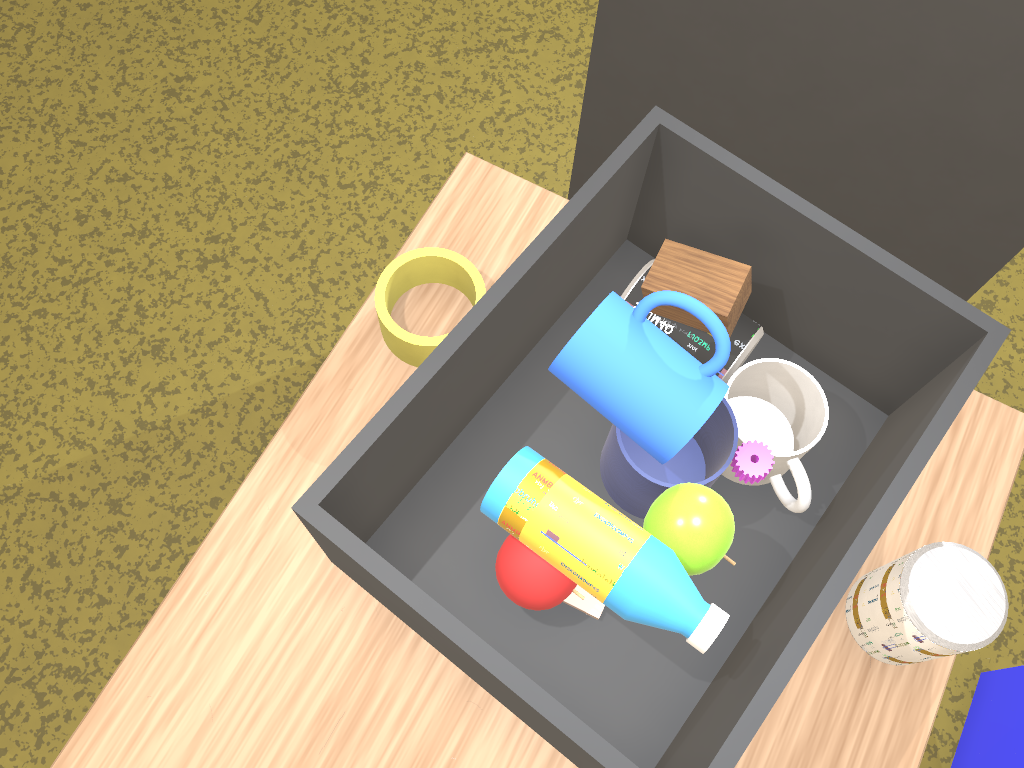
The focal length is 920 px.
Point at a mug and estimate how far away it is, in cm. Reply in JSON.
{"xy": [645, 372], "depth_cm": 61.5}
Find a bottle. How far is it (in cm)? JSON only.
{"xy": [599, 548], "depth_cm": 58.4}
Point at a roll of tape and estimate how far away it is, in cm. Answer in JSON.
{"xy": [416, 275], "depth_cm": 80.8}
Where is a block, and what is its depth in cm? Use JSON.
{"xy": [699, 282], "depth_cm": 69.7}
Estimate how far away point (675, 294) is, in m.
0.615
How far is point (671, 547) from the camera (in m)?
0.614
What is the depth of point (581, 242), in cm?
71.7
